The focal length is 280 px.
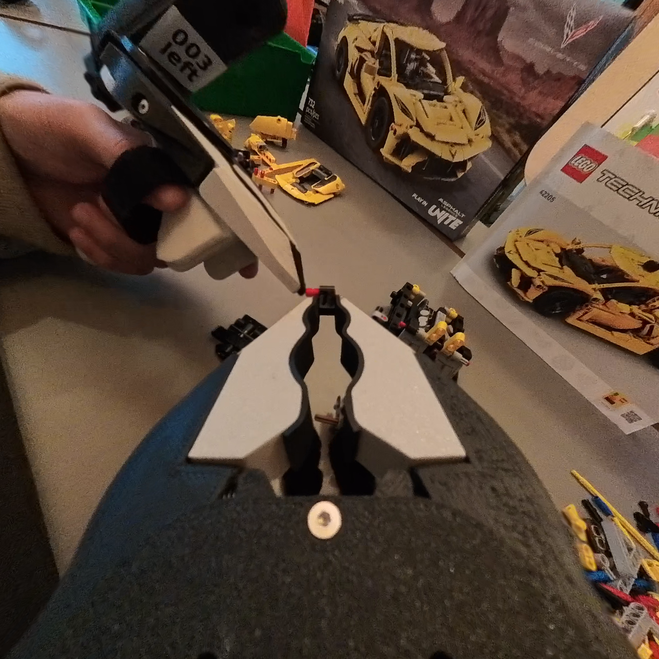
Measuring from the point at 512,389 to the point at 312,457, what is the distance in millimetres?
233

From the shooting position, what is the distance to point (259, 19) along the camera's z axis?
0.159 meters

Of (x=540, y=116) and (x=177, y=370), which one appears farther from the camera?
(x=540, y=116)

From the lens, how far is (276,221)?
157mm

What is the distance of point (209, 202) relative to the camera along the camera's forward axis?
12.8 cm

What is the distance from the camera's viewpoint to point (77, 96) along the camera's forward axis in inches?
13.74

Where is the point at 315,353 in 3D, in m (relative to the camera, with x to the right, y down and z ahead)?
(-0.012, 0.021, 0.239)

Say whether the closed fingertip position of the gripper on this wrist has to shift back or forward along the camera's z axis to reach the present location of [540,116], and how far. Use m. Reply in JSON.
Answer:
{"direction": "forward", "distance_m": 0.179}

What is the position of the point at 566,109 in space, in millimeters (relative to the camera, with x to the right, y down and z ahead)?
(282, -262, 330)

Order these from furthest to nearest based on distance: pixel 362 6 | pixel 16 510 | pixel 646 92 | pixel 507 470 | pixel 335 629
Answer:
pixel 362 6
pixel 646 92
pixel 16 510
pixel 507 470
pixel 335 629

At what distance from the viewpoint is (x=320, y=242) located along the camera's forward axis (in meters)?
0.337

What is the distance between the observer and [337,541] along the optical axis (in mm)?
47

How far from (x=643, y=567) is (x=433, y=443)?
305 millimetres

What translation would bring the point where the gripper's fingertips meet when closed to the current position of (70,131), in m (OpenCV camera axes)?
(-0.124, -0.080, -0.019)

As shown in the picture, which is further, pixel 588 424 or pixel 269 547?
pixel 588 424

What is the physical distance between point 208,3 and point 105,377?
218 mm

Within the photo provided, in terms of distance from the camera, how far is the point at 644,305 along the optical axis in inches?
10.73

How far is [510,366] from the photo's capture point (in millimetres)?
315

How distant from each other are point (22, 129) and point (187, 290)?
121mm

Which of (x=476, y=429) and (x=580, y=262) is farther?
(x=580, y=262)

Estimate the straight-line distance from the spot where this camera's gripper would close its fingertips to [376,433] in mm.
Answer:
94

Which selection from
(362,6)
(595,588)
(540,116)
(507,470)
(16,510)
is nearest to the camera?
(507,470)

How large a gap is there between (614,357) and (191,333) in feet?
1.394

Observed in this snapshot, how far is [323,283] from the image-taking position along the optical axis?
0.969ft

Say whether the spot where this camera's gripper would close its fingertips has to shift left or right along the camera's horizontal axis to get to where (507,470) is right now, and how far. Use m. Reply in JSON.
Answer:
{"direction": "right", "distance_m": 0.040}

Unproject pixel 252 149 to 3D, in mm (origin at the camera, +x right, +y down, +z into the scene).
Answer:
(-116, -273, 419)

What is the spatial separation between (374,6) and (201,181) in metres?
0.485
